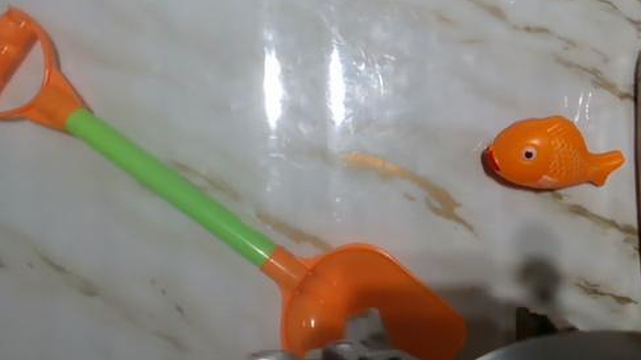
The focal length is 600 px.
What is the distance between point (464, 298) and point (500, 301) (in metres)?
0.026

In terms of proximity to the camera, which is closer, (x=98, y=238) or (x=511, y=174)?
(x=511, y=174)

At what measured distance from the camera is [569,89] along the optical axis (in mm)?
419

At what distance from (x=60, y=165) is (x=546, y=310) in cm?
36.4

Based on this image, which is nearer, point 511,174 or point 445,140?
point 511,174

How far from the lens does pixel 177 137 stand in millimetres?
434

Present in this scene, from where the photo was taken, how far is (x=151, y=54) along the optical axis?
0.434 m

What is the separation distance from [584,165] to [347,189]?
16.1 cm

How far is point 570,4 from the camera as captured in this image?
16.48 inches

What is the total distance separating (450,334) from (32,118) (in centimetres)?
32.6

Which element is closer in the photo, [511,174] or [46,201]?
[511,174]

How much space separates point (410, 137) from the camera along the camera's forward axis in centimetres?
42.5

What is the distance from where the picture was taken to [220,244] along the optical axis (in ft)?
1.418

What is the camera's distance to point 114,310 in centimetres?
43.6

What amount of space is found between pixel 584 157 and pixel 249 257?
0.234m

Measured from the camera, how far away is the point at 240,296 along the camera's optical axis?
43.2 cm

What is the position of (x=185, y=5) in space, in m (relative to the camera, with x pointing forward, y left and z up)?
(0.432, 0.096, 0.124)

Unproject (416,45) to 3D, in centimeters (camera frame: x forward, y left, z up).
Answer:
(42.4, -6.8, 9.6)

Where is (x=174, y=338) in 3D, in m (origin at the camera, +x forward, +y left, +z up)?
(0.434, 0.105, -0.114)

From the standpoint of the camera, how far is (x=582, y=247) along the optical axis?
0.420 metres

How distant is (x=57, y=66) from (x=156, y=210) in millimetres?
124
